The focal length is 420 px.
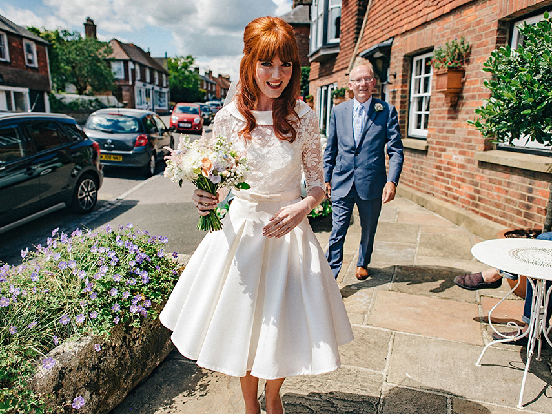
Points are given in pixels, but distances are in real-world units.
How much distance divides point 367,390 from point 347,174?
2190mm

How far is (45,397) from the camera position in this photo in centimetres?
204

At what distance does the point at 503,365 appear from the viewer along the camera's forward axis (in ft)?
9.82

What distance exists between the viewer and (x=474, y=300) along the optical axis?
406 cm

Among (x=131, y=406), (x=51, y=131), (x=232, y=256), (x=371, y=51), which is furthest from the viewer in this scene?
(x=371, y=51)

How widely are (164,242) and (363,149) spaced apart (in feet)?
7.22

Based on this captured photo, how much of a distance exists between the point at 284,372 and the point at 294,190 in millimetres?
872

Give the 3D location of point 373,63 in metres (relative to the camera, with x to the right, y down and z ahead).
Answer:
(2.28, -3.35, 9.98)

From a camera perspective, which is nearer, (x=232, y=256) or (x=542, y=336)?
(x=232, y=256)

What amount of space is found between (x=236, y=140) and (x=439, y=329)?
2.48 meters

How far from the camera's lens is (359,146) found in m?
4.31

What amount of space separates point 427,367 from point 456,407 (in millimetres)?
442

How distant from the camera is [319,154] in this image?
2.27 m

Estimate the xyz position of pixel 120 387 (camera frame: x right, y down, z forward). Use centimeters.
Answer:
(-93, 108, 252)

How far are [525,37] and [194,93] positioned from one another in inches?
2759

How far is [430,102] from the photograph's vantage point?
7.66 metres

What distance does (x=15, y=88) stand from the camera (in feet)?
90.7

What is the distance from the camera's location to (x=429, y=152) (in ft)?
25.4

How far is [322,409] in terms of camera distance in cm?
256

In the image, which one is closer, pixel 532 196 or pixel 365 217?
pixel 365 217

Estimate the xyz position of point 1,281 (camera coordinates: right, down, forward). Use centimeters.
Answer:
(-163, 44, 249)

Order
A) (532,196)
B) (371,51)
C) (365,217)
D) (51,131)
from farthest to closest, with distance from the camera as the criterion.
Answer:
1. (371,51)
2. (51,131)
3. (532,196)
4. (365,217)

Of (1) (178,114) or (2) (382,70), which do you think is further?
(1) (178,114)
